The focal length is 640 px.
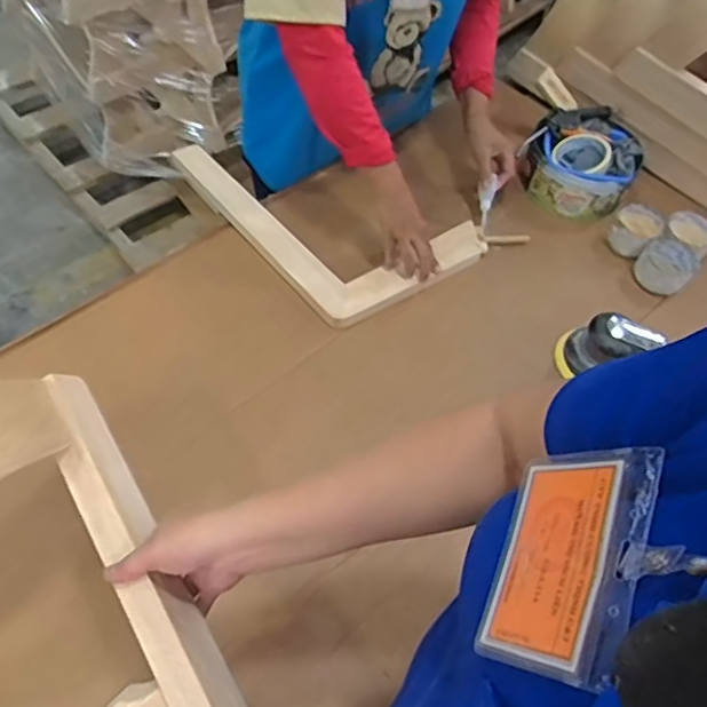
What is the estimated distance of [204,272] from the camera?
0.97 metres

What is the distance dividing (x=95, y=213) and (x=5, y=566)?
135.3cm

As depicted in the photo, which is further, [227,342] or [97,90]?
[97,90]

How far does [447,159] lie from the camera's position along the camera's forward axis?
44.87 inches

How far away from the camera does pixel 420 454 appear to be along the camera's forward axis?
0.46m

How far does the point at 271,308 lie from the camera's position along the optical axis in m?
0.94

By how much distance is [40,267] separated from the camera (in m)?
1.85

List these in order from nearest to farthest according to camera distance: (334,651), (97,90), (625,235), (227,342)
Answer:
1. (334,651)
2. (227,342)
3. (625,235)
4. (97,90)

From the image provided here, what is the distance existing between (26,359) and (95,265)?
3.571ft

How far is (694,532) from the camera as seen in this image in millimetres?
239

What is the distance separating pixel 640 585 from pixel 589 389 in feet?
0.48

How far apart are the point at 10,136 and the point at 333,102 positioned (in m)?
1.77

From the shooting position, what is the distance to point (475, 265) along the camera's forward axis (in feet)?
3.38

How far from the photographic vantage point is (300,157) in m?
1.10

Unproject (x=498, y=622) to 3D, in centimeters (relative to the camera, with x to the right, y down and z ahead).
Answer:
(6.8, 12.7, 29.9)

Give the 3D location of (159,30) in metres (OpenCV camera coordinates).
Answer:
(-0.465, -0.774, 1.527)

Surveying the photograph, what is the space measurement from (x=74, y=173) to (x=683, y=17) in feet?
5.39

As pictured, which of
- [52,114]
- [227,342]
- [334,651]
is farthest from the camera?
[52,114]

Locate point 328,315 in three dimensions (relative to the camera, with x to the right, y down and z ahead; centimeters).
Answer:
(-3.6, -5.6, 93.9)

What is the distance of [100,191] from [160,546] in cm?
170.2

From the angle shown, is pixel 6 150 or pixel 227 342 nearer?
pixel 227 342

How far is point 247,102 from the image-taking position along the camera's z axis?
1076 millimetres

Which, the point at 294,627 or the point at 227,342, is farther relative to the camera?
the point at 227,342
